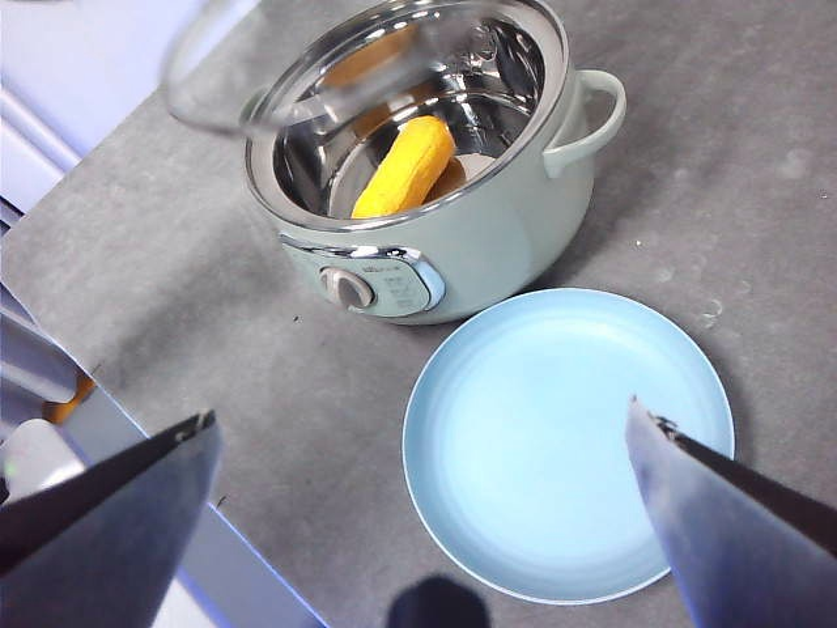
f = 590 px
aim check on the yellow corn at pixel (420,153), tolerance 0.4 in no
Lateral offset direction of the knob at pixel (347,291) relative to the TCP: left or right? left
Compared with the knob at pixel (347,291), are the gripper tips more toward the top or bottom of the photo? bottom
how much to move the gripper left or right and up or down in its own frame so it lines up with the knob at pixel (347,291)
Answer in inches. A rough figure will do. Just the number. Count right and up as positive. (-2, -2)
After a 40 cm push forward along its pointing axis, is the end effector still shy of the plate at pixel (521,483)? no
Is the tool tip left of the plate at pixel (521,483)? yes
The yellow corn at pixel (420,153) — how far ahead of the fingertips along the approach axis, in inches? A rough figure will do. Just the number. 13
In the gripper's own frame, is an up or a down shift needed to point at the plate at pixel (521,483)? down
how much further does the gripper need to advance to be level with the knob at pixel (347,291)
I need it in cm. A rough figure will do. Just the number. 26
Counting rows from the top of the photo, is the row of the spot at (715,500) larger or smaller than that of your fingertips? larger
